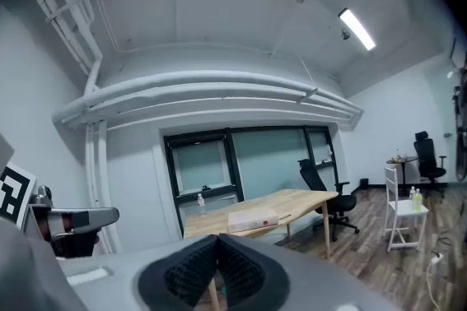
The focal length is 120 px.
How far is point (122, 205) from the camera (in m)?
1.213
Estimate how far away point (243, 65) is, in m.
1.569
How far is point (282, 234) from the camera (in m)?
1.759
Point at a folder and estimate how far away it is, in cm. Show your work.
Position in the image: (253, 220)
Opposite edges: (227, 224), (277, 214)
Apparent span = √((277 - 227)² + (224 - 214)²) = 51 px
Physical span ≈ 32.5 cm
Distance from the camera = focal length · physical span / apparent span = 120 · 32.5 / 51 = 76.5 cm
